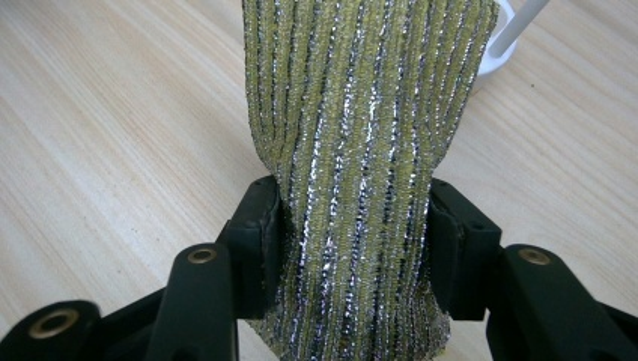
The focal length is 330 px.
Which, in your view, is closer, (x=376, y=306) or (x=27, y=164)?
(x=376, y=306)

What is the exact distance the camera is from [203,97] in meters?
0.189

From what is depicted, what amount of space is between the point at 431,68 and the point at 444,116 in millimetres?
14

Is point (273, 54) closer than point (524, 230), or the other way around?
point (273, 54)

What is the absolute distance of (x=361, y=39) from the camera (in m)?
0.071

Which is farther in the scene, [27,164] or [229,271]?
[27,164]

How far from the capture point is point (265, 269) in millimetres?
75

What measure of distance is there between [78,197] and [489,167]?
0.732 ft

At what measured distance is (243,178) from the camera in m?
0.177

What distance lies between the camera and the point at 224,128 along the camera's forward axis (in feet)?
0.604

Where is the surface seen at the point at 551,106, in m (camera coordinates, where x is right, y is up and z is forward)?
(0.134, 0.043, 0.186)

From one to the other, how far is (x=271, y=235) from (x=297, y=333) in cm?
2.7

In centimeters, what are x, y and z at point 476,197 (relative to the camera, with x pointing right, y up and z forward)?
(8.4, -0.9, 17.4)

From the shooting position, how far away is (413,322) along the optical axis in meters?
0.083

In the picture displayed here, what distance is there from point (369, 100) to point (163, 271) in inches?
5.65

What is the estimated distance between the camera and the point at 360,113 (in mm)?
75

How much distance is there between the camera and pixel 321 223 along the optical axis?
8.0cm

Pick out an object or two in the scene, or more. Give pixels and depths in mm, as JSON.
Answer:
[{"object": "sponge", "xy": [361, 112], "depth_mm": 75}]
